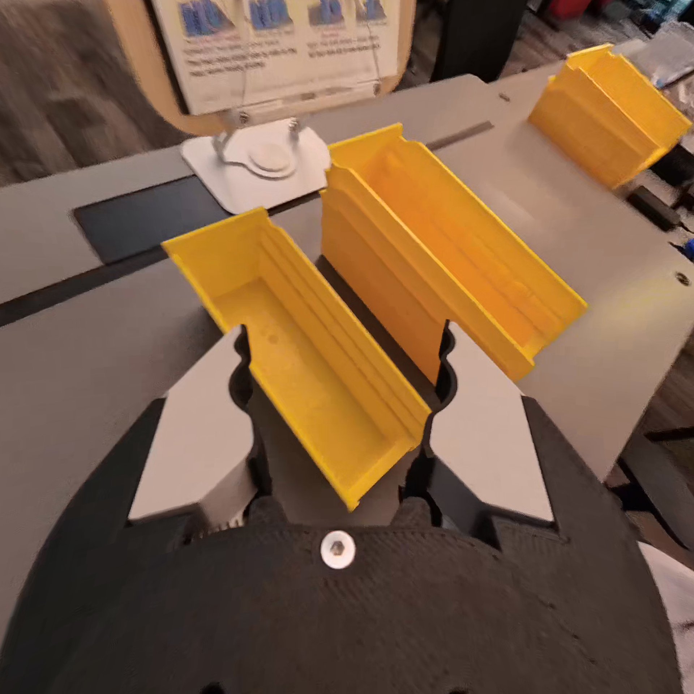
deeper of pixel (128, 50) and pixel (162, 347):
Pixel (162, 347).
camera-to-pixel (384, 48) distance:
36 cm.
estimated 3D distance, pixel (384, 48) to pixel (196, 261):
35 cm.
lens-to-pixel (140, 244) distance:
37 cm.
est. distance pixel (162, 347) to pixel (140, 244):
15 cm.
